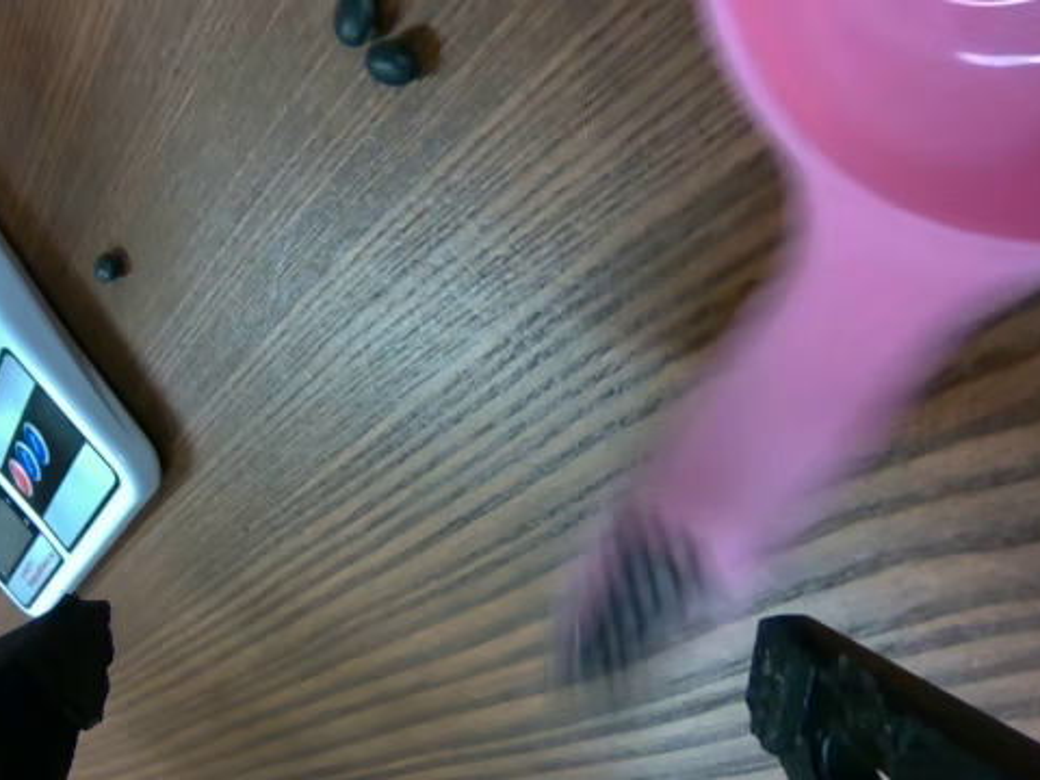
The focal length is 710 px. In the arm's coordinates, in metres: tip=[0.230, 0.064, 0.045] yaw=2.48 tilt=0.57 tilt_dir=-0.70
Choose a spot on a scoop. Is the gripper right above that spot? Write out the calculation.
Scoop: at (943, 107)
Going straight down, the gripper lands at: (591, 467)
Gap right in the picture: about 0.042 m
Gap up in the picture: about 0.068 m
Picture right, in the arm's axes = (cos(yaw), sin(yaw)) = (cos(2.48), sin(2.48)) = (-0.789, 0.614)
Picture up, in the arm's axes = (-sin(yaw), cos(yaw)) = (-0.614, -0.789)
Move = gap right * picture right + gap up * picture up = 0.042 * (-0.789, 0.614) + 0.068 * (-0.614, -0.789) = (-0.075, -0.028) m
New position = tip + move = (0.230, 0.064) + (-0.075, -0.028) = (0.155, 0.036) m
Length of the move = sqrt((-0.075)^2 + (-0.028)^2) = 0.080 m
Lined up (within 0.02 m)? 0.080 >= 0.02, so no
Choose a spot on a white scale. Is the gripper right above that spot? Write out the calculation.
White scale: at (29, 453)
Going straight down, the gripper lands at: (591, 467)
Gap right in the picture: about -0.189 m
Gap up in the picture: about -0.046 m
Picture right, in the arm's axes = (cos(yaw), sin(yaw)) = (cos(2.48), sin(2.48)) = (-0.789, 0.614)
Picture up, in the arm's axes = (-sin(yaw), cos(yaw)) = (-0.614, -0.789)
Move = gap right * picture right + gap up * picture up = -0.189 * (-0.789, 0.614) + (-0.046) * (-0.614, -0.789) = (0.177, -0.080) m
New position = tip + move = (0.230, 0.064) + (0.177, -0.080) = (0.407, -0.016) m
Length of the move = sqrt(0.177^2 + (-0.080)^2) = 0.194 m
Lined up (within 0.02 m)? 0.194 >= 0.02, so no
